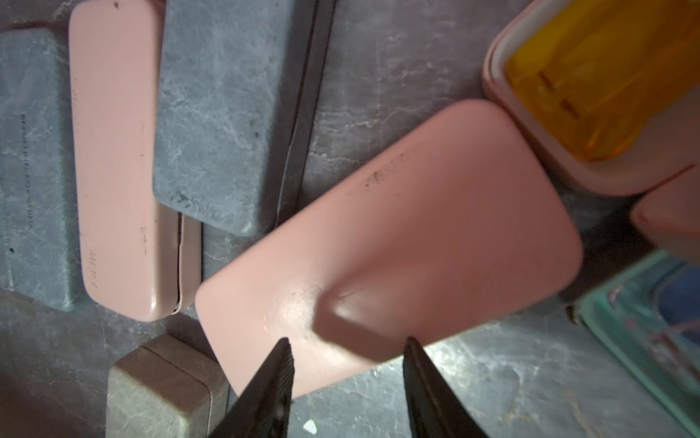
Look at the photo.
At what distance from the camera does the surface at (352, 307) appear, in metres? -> 0.099 metres
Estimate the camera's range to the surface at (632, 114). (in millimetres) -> 80 millimetres
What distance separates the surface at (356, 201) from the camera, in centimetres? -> 9.4 centimetres
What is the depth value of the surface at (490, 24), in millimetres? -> 99 millimetres
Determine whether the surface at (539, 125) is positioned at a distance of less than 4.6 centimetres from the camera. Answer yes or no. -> no
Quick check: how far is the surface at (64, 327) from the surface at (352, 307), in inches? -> 11.5 inches
